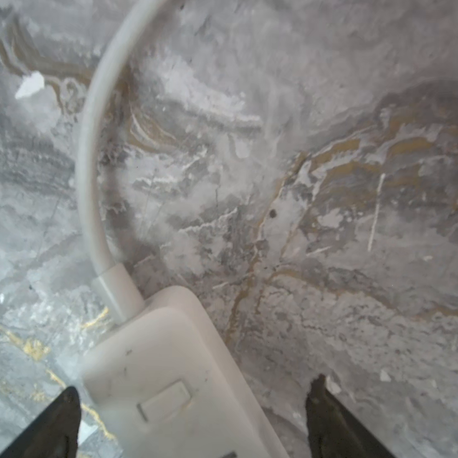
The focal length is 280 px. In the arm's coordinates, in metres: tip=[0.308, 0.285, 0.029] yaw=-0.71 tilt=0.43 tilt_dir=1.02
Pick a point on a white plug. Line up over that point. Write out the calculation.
White plug: pixel (180, 409)
Where the gripper would land: (197, 402)
Error right in the picture ≈ -0.005 m
Error up in the picture ≈ 0.005 m (measured parallel to the ground, though from here the point appears below the landing spot)
Picture right, in the arm's axes = (cos(yaw), sin(yaw)) = (cos(-0.71), sin(-0.71)) = (0.758, -0.652)
Picture up, in the arm's axes = (-sin(yaw), cos(yaw)) = (0.652, 0.758)
Move = error right · picture right + error up · picture up = -0.005 · (0.758, -0.652) + 0.005 · (0.652, 0.758) = (-0.001, 0.007) m
Goal = tip + move = (0.308, 0.285) + (-0.001, 0.007) = (0.307, 0.292) m
Distance to move = √((-0.001)² + 0.007²) = 0.007 m
Already lined up (within 0.02 m)? 0.007 < 0.02, so yes
